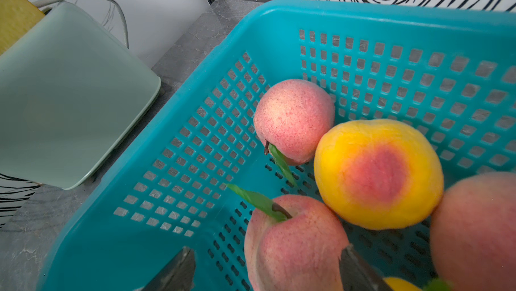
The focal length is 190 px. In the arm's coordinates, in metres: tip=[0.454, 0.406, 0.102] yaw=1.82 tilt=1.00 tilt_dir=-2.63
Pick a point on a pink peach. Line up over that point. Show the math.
Pink peach: at (295, 250)
Spot straight below the gripper: (280, 237)
Gap right in the image ≈ 0.008 m
Gap up in the image ≈ -0.006 m
Image right, in the arm's axes = (cos(yaw), sin(yaw)) = (cos(1.82), sin(1.82)) = (-0.247, 0.969)
Image up, in the arm's axes = (-sin(yaw), cos(yaw)) = (-0.969, -0.247)
Move = gap right × image right + gap up × image up = 0.008 × (-0.247, 0.969) + (-0.006) × (-0.969, -0.247) = (0.004, 0.009) m
Target = tip + move = (0.454, 0.406) + (0.004, 0.009) = (0.458, 0.415) m
Length of the move = √(0.004² + 0.009²) = 0.010 m
Lined up before moving (within 0.02 m)? 0.010 < 0.02, so yes
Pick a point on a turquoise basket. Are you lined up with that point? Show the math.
Turquoise basket: at (383, 11)
Spot straight below the gripper: (280, 237)
Gap right in the image ≈ 0.078 m
Gap up in the image ≈ 0.117 m
Image right, in the arm's axes = (cos(yaw), sin(yaw)) = (cos(1.82), sin(1.82)) = (-0.247, 0.969)
Image up, in the arm's axes = (-sin(yaw), cos(yaw)) = (-0.969, -0.247)
Move = gap right × image right + gap up × image up = 0.078 × (-0.247, 0.969) + 0.117 × (-0.969, -0.247) = (-0.133, 0.047) m
Target = tip + move = (0.454, 0.406) + (-0.133, 0.047) = (0.321, 0.453) m
Length of the move = √((-0.133)² + 0.047²) = 0.141 m
Lined up (within 0.02 m)? 0.141 ≥ 0.02, so no
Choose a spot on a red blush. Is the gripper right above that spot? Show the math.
Red blush: at (378, 174)
Spot straight below the gripper: (280, 237)
Gap right in the image ≈ 0.058 m
Gap up in the image ≈ 0.031 m
Image right, in the arm's axes = (cos(yaw), sin(yaw)) = (cos(1.82), sin(1.82)) = (-0.247, 0.969)
Image up, in the arm's axes = (-sin(yaw), cos(yaw)) = (-0.969, -0.247)
Move = gap right × image right + gap up × image up = 0.058 × (-0.247, 0.969) + 0.031 × (-0.969, -0.247) = (-0.044, 0.049) m
Target = tip + move = (0.454, 0.406) + (-0.044, 0.049) = (0.410, 0.455) m
Length of the move = √((-0.044)² + 0.049²) = 0.066 m
Lined up (within 0.02 m)? 0.066 ≥ 0.02, so no
